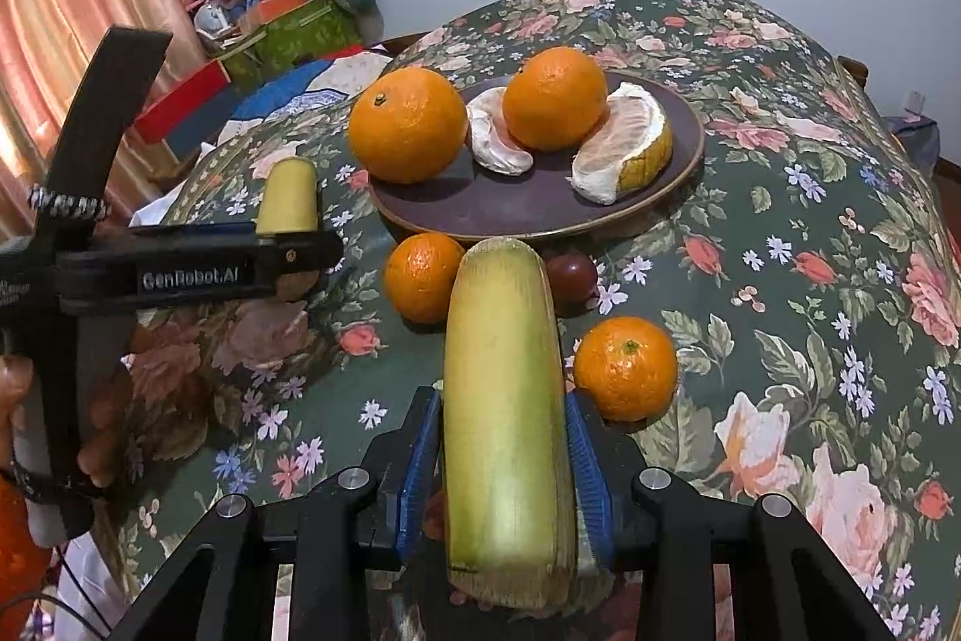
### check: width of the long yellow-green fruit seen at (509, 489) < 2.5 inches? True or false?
true

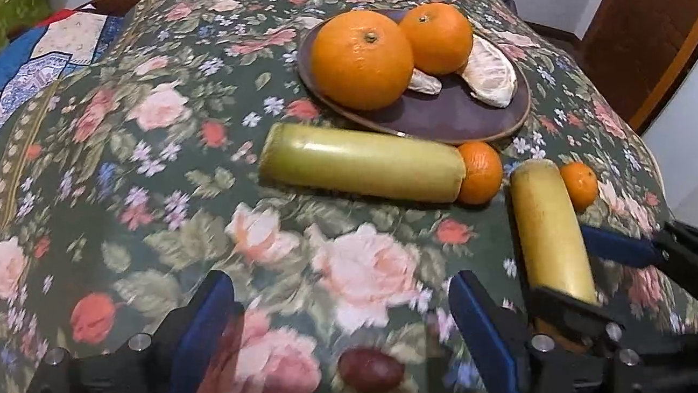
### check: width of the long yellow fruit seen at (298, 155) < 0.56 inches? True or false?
false

